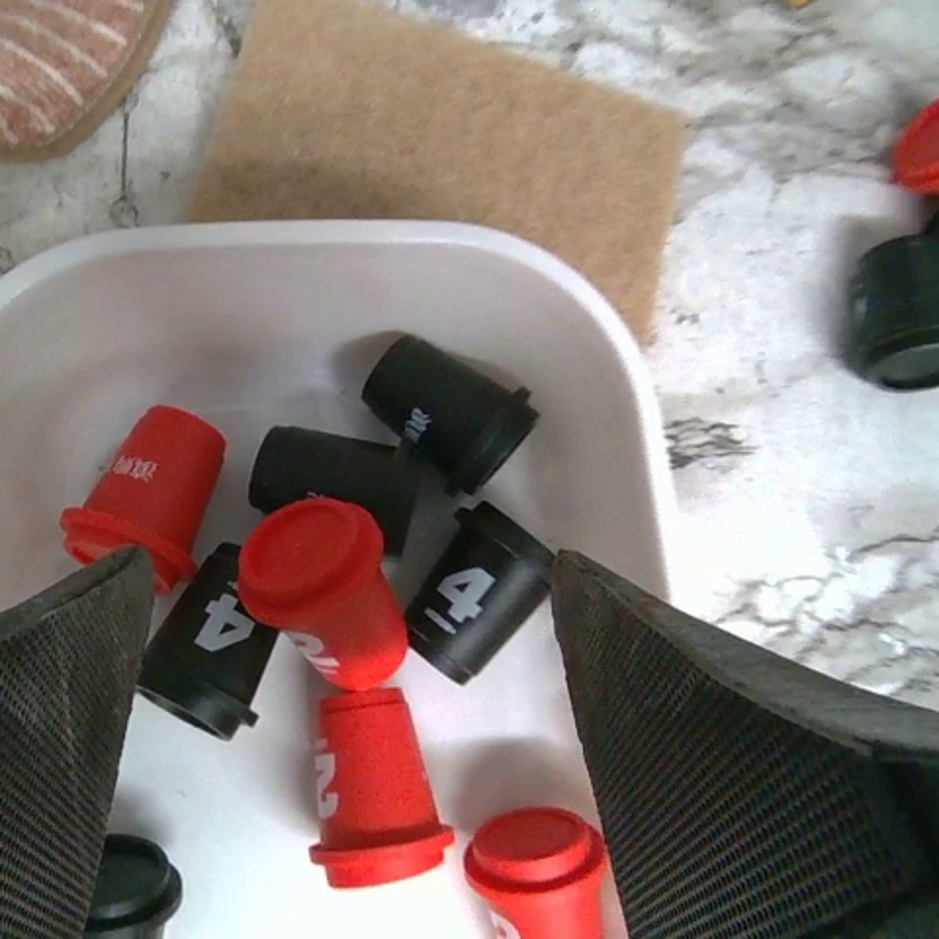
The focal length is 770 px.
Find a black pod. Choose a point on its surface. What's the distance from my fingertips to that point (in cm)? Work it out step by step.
Where the fingertips would meet: at (325, 564), depth ~ 15.0 cm
Black pod: at (204, 664), depth ~ 18.2 cm
Forward = object depth - fingertip depth = 18.2 - 15.0 = 3.2 cm
Right of the fingertips ~ -3.0 cm
Down from the fingertips ~ 2.8 cm
Straight-line distance = sqrt(forward**2 + right**2 + down**2) = sqrt(3.2**2 + (-3.0)**2 + 2.8**2) = 5.2 cm
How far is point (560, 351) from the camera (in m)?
0.19
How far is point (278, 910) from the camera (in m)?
0.20
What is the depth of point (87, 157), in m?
0.24
